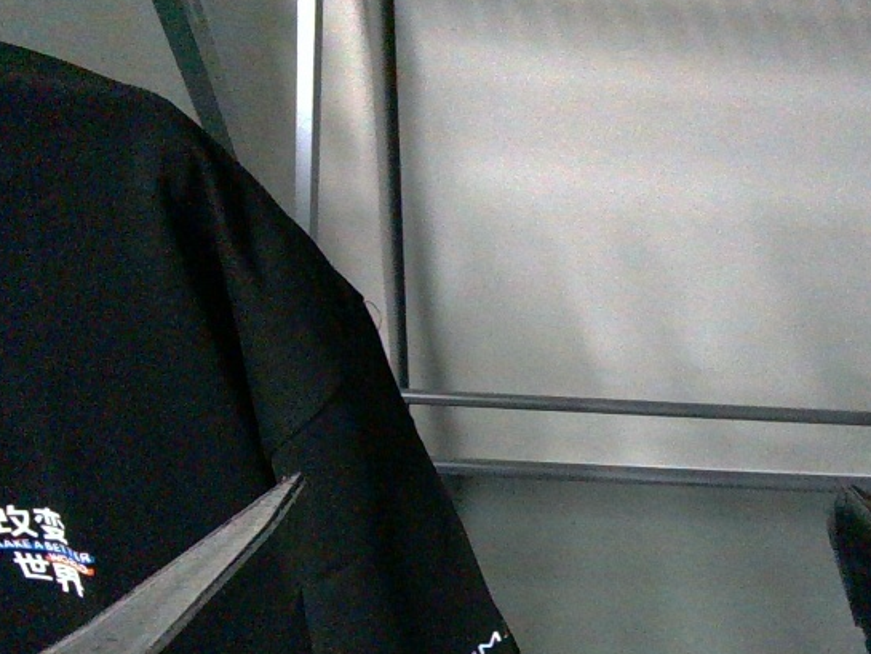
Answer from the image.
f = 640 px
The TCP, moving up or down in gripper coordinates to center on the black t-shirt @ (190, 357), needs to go 0.054 m down.
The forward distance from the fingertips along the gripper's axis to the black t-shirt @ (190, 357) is 0.150 m.
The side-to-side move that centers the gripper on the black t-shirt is 0.139 m left.
